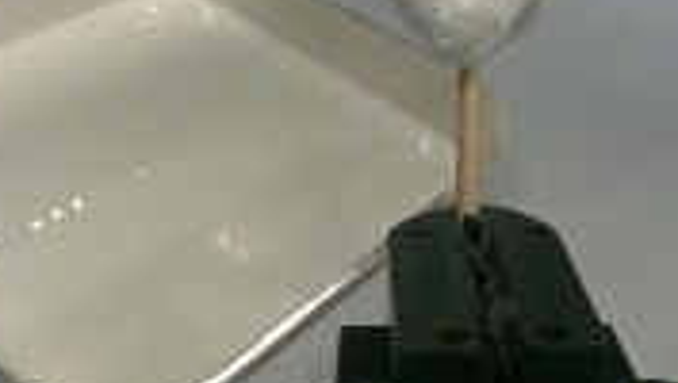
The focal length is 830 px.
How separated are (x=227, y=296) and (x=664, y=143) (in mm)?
151

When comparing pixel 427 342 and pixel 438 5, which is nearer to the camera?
pixel 427 342

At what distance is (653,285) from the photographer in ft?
0.708

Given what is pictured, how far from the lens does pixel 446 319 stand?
0.273 ft

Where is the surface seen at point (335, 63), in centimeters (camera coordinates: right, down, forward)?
(-0.1, -4.0, 26.6)

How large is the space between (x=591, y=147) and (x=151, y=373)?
152 mm

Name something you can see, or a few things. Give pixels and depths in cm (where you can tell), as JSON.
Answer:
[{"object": "white tray", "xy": [93, 155], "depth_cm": 23.0}, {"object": "thin wooden skewer", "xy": [465, 139]}]

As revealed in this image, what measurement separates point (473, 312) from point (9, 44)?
21.6cm

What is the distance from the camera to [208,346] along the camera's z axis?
0.611 feet

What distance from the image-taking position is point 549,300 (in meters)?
0.085

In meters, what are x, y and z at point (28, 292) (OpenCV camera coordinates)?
(-0.071, 0.023, 0.193)

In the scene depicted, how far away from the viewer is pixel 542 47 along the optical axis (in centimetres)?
29.7

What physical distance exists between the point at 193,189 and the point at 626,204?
123 mm

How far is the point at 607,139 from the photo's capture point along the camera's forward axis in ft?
0.857

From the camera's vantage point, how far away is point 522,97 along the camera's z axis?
10.74 inches

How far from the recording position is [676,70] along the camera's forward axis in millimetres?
296

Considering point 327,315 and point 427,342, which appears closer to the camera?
point 427,342
